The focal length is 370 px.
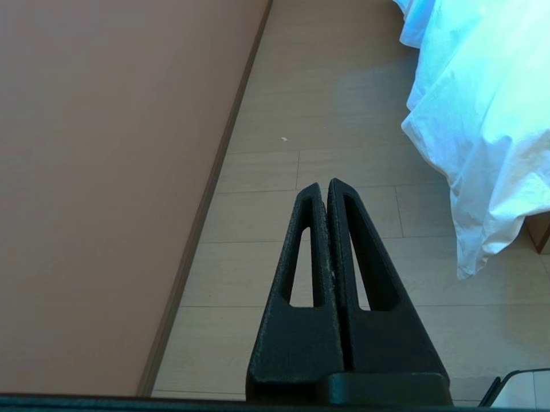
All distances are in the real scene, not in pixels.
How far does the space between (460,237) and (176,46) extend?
0.842 meters

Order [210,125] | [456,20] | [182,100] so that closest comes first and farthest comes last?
[456,20]
[182,100]
[210,125]

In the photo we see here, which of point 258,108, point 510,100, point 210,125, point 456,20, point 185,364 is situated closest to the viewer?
point 510,100

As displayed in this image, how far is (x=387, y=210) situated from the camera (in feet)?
3.363

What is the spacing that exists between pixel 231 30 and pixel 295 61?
0.392 metres

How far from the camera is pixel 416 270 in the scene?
0.875 m

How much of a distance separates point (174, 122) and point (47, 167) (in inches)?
17.55

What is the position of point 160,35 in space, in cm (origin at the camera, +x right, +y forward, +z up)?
(-27.7, 92.0, 41.6)

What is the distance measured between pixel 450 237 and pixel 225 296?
587 mm

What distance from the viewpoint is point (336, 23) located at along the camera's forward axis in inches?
79.30

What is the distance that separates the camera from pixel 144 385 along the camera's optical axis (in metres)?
0.779

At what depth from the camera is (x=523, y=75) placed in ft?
1.593

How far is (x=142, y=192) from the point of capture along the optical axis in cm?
81.1

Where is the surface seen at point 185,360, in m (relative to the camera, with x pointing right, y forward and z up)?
(-0.197, 0.835, -0.347)

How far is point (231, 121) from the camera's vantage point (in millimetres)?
1420

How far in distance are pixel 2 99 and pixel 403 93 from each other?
1.305 metres

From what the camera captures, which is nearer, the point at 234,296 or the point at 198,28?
the point at 234,296

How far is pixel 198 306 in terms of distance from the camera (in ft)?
3.021

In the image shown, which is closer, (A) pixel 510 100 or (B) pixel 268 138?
(A) pixel 510 100

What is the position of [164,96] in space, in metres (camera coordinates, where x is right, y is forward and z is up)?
(-0.268, 0.922, 0.266)

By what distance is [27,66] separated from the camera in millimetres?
536

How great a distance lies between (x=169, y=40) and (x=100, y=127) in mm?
403

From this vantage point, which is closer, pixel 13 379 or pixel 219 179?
pixel 13 379
